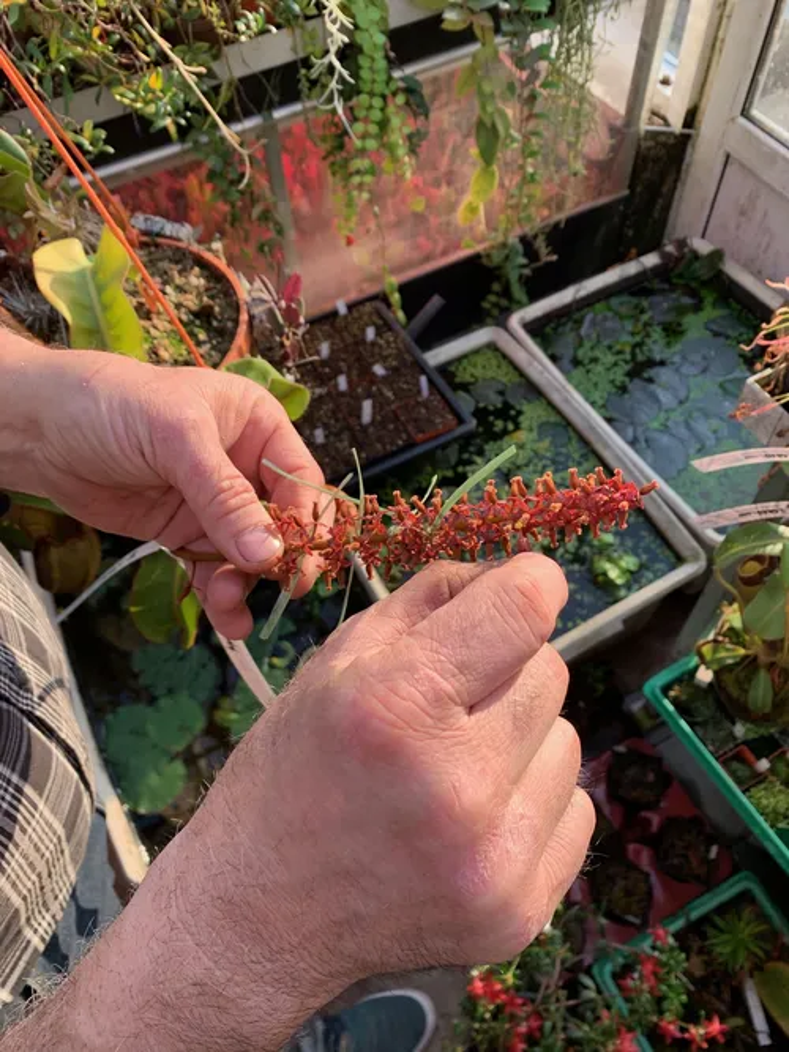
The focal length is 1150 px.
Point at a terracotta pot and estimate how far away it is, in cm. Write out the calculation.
Location: (235, 286)
Opposite edges: (174, 238), (251, 347)
Size in the image = √((251 - 174)² + (347 - 238)²) = 133 px
True size ≈ 13.5 cm
Depth = focal length · true size / size in the image = 1150 · 13.5 / 133 = 116.7 cm
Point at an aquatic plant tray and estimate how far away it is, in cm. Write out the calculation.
Location: (603, 456)
Opposite edges: (489, 327), (654, 608)
Size in the image = √((654 - 489)² + (608 - 327)²) = 326 px
True size ≈ 36.3 cm
Depth = focal length · true size / size in the image = 1150 · 36.3 / 326 = 128.1 cm
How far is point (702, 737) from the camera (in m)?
1.127
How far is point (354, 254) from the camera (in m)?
1.402
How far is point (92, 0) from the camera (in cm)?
101.6
